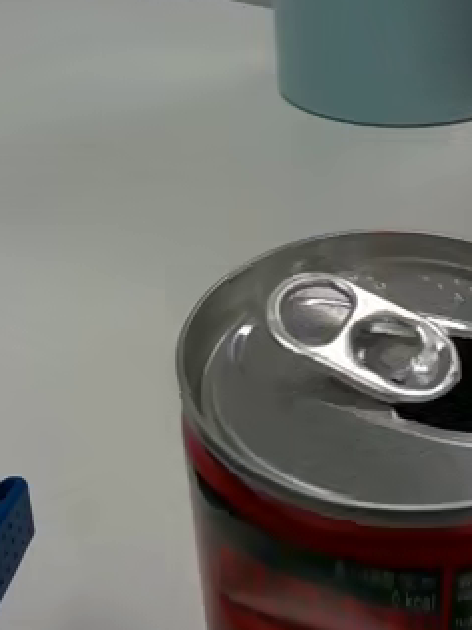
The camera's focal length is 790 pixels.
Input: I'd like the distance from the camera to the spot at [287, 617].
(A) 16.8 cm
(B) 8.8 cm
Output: (B) 8.8 cm
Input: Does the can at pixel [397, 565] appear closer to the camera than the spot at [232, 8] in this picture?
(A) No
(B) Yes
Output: (B) Yes
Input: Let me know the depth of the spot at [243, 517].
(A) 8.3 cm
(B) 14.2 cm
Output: (A) 8.3 cm
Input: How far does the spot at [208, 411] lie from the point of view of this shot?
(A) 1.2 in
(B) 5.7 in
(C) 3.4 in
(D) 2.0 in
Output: (C) 3.4 in
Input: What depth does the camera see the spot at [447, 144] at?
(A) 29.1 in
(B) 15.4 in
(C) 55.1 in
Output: (B) 15.4 in
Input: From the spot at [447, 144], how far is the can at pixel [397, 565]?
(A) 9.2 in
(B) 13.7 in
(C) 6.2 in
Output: (B) 13.7 in
